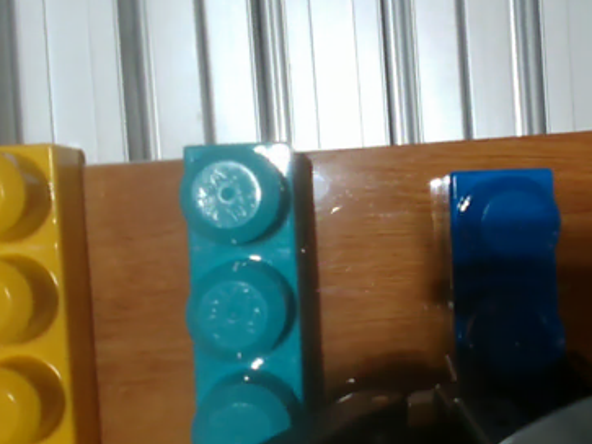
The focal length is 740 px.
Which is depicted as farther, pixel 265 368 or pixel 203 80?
pixel 203 80

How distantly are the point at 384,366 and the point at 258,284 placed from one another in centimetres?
7.3

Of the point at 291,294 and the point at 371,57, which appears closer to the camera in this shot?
the point at 291,294

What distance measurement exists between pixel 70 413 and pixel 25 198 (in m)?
0.069

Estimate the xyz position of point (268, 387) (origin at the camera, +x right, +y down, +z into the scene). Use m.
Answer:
(-0.007, 0.046, 0.208)

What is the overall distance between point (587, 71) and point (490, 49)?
3.5 centimetres

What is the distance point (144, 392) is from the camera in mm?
262

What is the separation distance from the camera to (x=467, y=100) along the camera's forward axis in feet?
0.823

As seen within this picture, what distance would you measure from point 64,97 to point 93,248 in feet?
0.174

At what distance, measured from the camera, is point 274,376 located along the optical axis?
0.709 feet

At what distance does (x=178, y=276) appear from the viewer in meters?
0.260

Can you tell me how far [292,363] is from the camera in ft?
0.715

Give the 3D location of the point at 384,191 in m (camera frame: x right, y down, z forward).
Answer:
(0.030, -0.010, 0.254)

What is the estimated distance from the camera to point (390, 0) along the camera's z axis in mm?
252

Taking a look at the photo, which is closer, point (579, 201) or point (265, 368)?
point (265, 368)

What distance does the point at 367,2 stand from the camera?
0.831 ft

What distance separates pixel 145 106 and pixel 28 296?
2.94 inches

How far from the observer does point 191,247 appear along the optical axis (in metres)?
0.219

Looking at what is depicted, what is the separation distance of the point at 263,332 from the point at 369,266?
6.5 cm

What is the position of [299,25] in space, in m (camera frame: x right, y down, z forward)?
(0.001, -0.068, 0.256)

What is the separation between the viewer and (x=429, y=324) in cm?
25.3
